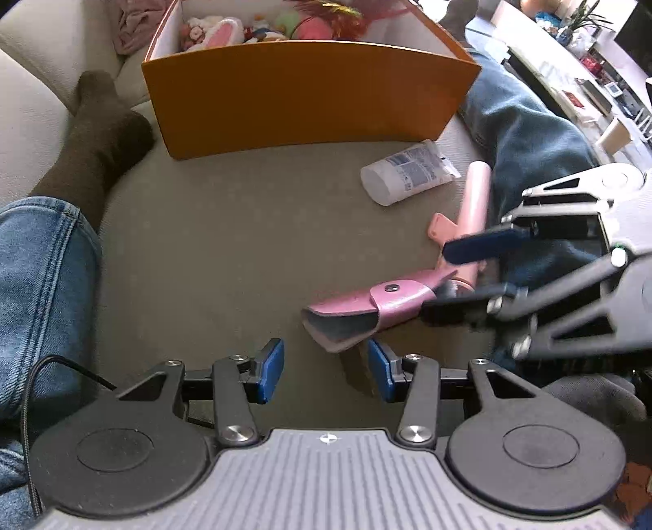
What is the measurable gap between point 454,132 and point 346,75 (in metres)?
0.197

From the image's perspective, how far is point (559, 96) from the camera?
50.3 cm

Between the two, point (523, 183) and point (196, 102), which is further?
point (523, 183)

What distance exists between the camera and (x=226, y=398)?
0.248ft

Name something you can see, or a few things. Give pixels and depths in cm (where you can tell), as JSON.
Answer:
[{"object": "white tube", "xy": [407, 171], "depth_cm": 26.5}, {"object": "sofa seat", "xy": [212, 244], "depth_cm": 24.0}, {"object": "snap button", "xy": [392, 288]}, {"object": "orange box", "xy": [309, 98], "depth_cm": 22.7}, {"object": "plush rabbit", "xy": [219, 35], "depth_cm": 23.1}, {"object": "pink soft toy", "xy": [312, 28], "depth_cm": 27.3}]

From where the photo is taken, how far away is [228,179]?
10.27 inches

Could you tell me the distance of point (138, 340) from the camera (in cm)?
20.6

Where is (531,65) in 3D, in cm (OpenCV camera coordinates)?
(57.7, -59.2, 55.8)

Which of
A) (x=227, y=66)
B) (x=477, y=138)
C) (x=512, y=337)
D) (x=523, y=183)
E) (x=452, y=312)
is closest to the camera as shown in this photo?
(x=512, y=337)

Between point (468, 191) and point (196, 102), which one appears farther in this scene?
point (468, 191)

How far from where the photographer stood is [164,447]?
0.168ft

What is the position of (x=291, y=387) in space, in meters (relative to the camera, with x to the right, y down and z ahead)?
(-0.027, 0.084, 0.214)

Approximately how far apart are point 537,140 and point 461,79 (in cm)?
10.9

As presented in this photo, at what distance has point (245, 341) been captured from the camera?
220 millimetres

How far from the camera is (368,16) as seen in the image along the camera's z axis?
0.921ft

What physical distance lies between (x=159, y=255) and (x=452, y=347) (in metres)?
0.266

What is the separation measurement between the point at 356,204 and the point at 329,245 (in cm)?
5.0

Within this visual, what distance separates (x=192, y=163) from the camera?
0.860 feet
